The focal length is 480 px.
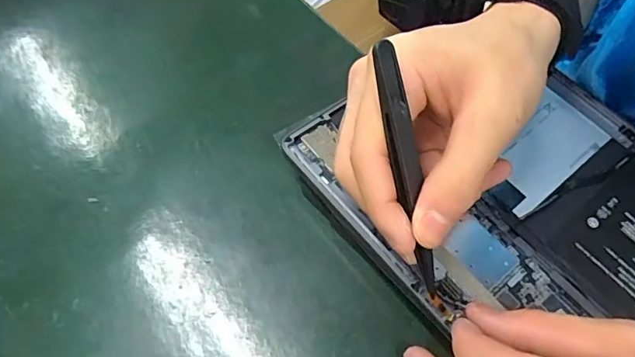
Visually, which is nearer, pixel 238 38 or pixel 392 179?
pixel 392 179

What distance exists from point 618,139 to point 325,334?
0.200m

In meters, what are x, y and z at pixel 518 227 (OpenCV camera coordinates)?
(0.104, 0.025, 0.241)

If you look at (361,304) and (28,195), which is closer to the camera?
(361,304)

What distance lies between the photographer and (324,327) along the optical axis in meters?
0.244

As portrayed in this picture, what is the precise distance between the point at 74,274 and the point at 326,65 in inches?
7.73

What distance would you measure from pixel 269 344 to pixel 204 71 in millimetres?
187

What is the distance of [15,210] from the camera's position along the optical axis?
0.918 feet

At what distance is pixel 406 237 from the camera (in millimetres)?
196

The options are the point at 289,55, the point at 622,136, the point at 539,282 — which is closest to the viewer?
the point at 539,282

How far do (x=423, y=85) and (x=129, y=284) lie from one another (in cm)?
18.0

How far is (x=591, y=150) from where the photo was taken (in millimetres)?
263

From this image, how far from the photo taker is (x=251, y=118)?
0.309 meters

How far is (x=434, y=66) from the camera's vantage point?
0.640ft

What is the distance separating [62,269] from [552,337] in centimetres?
24.1

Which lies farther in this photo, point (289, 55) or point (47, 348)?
point (289, 55)

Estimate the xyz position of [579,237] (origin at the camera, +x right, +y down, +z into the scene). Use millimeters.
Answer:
(134, 30, 237)

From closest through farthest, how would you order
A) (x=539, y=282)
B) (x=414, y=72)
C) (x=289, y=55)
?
(x=414, y=72) → (x=539, y=282) → (x=289, y=55)

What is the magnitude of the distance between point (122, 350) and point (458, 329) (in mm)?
162

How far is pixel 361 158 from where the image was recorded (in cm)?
20.1

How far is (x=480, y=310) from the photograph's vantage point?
7.97 inches

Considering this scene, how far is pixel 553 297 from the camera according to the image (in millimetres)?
222

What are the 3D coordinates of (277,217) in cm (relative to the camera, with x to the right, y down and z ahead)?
(-2.2, 2.2, 27.7)
